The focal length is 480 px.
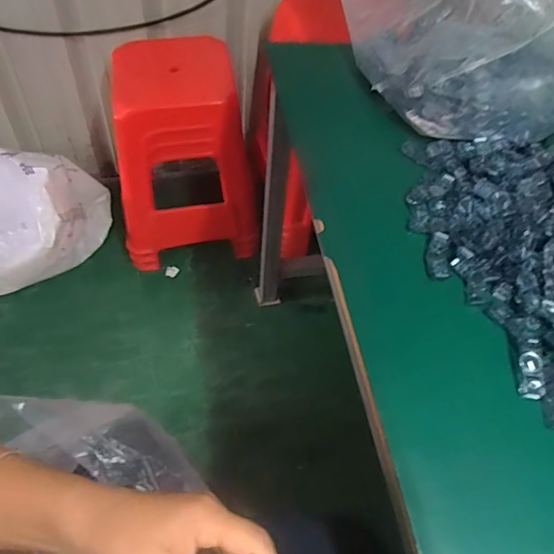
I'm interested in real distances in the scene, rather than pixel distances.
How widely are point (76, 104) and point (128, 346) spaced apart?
0.813 m

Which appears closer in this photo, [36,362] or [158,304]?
[36,362]

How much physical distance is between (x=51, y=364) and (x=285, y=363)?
606mm

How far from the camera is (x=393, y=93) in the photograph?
0.668 m

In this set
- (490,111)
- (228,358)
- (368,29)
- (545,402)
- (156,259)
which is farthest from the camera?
(156,259)

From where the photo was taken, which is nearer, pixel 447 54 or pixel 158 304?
pixel 447 54

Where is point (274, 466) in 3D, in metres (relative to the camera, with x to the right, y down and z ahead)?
(-0.007, 0.436, 1.147)

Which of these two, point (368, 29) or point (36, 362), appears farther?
point (36, 362)

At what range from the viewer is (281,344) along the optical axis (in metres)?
1.324

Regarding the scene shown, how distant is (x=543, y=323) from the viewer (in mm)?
480

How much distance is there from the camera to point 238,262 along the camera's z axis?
142.6 centimetres

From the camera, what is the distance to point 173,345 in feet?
4.283

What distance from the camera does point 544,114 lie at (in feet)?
1.964

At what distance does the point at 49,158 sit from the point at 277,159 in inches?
27.63

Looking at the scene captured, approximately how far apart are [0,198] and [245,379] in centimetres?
87.7

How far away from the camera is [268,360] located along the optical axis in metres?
1.304

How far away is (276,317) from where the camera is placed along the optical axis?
4.454 feet

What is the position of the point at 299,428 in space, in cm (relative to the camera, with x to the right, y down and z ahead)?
(5.3, 36.2, 118.8)

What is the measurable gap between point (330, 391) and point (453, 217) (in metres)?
0.770

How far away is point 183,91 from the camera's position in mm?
1168

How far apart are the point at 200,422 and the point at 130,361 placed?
0.823 ft

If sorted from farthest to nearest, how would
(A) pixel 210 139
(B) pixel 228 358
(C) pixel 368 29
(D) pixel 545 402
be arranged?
1. (B) pixel 228 358
2. (A) pixel 210 139
3. (C) pixel 368 29
4. (D) pixel 545 402

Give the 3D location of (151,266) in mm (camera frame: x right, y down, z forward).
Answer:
(-385, -35, 1469)
